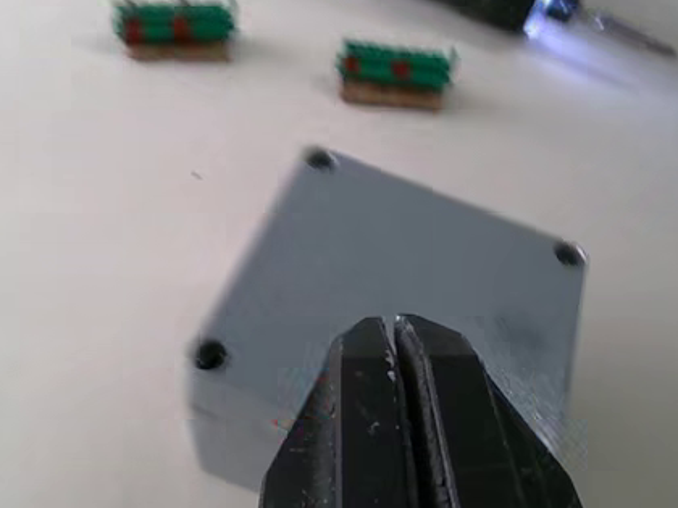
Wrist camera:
the surface at (630, 33)/the surface at (420, 237) farther from lens ... The surface at (630, 33)
closer one (the surface at (598, 84), the surface at (257, 358)) ... The surface at (257, 358)
line length the surface at (630, 33) to the surface at (209, 160) ... 0.25 metres
depth reading for the surface at (209, 160) ... 0.24 metres
the surface at (391, 10) z distance from camera ... 0.32 metres
3D dist the surface at (257, 358) to the surface at (598, 84) ... 0.25 metres
measured depth of the surface at (86, 28) ... 0.27 metres
